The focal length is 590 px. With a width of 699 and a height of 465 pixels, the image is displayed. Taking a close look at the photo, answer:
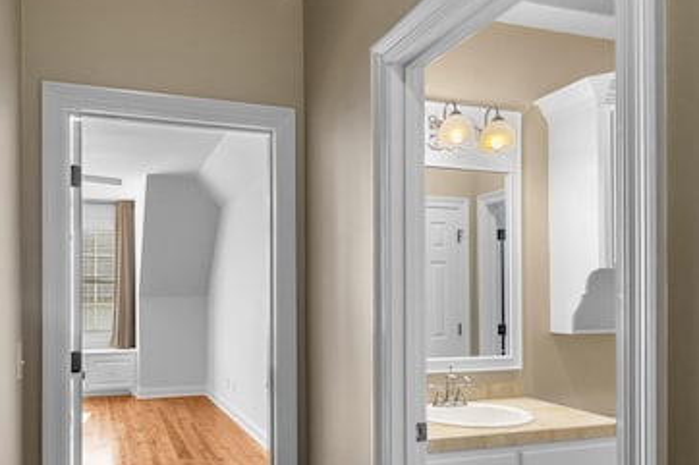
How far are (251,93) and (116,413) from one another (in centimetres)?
491

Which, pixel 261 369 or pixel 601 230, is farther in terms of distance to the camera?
pixel 261 369

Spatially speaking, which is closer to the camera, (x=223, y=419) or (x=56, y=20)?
(x=56, y=20)

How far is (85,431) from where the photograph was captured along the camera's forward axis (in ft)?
17.3

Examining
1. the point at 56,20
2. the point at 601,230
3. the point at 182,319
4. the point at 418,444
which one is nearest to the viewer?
the point at 418,444

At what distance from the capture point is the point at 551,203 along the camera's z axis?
2879 millimetres

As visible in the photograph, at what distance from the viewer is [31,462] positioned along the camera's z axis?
1971 millimetres

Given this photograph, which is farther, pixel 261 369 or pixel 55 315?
pixel 261 369

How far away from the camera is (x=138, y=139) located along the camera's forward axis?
4783mm

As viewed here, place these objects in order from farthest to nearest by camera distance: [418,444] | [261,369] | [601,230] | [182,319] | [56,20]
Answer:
[182,319], [261,369], [601,230], [56,20], [418,444]

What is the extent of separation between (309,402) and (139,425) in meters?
3.95

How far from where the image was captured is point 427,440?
1.96 metres

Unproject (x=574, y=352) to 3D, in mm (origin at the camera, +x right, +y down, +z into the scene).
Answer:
(1022, 562, 2854)

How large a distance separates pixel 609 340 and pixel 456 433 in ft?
3.71

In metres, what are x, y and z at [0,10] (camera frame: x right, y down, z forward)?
(-1.02, -0.65, 1.68)

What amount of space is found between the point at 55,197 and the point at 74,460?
0.99 metres

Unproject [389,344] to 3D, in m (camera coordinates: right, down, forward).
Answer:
(0.11, 0.34, 1.77)

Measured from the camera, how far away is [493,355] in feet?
9.17

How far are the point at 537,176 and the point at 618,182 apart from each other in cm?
193

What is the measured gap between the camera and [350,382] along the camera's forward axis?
202 centimetres

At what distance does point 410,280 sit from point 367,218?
9.6 inches

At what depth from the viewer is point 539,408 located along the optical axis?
103 inches

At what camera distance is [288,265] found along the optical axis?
7.90ft
